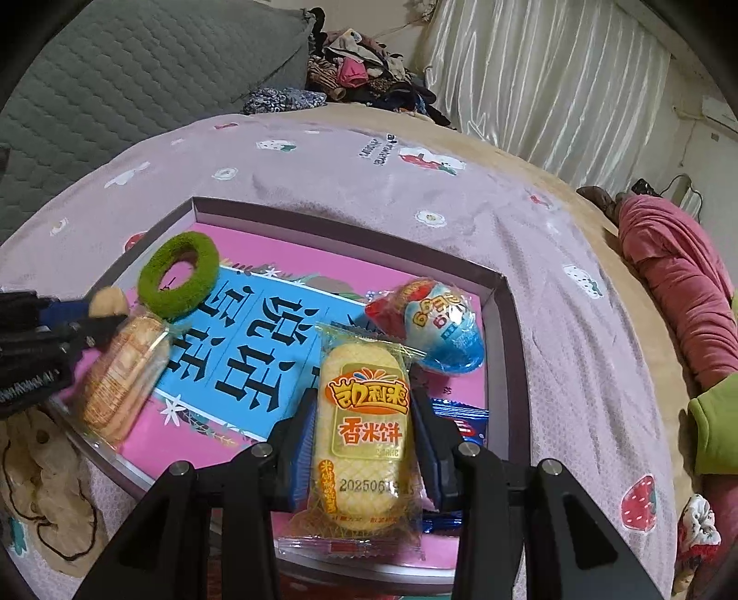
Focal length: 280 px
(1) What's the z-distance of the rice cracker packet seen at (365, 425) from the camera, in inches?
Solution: ~3.9 inches
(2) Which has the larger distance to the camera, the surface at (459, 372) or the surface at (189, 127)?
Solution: The surface at (189, 127)
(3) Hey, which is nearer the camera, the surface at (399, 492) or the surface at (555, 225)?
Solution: The surface at (399, 492)
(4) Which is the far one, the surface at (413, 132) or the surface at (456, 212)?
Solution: The surface at (413, 132)
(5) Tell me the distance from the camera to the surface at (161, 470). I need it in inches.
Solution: ~4.2 inches
